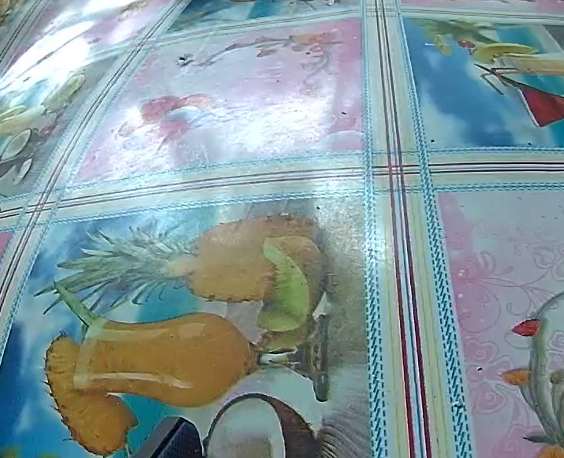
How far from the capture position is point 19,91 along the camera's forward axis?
0.979 ft

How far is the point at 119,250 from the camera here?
16.8 centimetres

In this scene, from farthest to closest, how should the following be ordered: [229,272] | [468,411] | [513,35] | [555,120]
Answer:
[513,35] > [555,120] > [229,272] > [468,411]

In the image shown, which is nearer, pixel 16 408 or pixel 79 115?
pixel 16 408

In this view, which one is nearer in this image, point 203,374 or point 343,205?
point 203,374

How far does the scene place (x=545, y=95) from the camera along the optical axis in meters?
0.186

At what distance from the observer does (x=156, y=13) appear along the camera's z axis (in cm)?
33.6

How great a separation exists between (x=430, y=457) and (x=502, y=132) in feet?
0.419

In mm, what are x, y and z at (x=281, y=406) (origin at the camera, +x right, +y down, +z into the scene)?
(-1, 45, 118)

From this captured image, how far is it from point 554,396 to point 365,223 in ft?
0.257

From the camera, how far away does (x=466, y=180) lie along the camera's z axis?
6.23 inches

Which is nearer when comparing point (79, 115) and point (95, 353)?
point (95, 353)

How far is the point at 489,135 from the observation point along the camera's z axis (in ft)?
0.566

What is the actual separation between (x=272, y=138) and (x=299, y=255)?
62 mm

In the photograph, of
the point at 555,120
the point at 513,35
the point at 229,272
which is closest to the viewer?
the point at 229,272

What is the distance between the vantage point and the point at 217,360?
13.1 cm

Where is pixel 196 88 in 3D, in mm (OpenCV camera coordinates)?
(-45, -69, 233)

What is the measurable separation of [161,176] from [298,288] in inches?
3.20

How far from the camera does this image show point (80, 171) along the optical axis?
207 mm

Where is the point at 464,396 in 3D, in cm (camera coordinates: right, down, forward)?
(4.4, 4.1, 10.9)

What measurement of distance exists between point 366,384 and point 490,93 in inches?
5.54

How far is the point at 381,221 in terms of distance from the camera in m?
0.153

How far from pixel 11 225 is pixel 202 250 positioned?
10.3 centimetres
